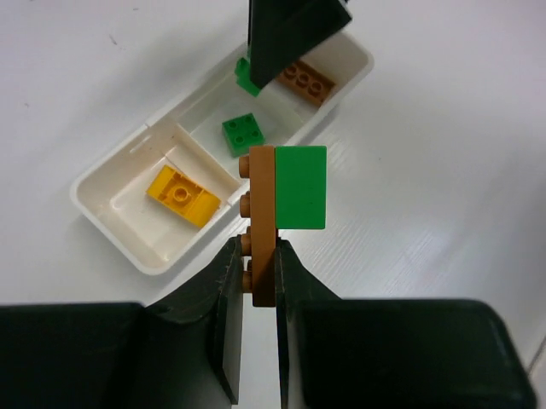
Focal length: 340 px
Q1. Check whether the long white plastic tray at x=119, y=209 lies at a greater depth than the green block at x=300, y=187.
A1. Yes.

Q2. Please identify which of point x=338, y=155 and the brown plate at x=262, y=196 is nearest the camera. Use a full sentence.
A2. Looking at point x=338, y=155 and the brown plate at x=262, y=196, the camera sits closer to the brown plate at x=262, y=196.

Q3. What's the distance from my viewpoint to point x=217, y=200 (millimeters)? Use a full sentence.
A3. The depth of point x=217, y=200 is 305 millimeters.

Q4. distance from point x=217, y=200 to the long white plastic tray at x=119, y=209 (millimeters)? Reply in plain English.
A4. Straight-line distance, point x=217, y=200 to the long white plastic tray at x=119, y=209: 89 millimeters.

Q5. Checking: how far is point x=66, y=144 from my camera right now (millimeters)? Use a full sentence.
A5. Point x=66, y=144 has a depth from the camera of 311 millimeters.

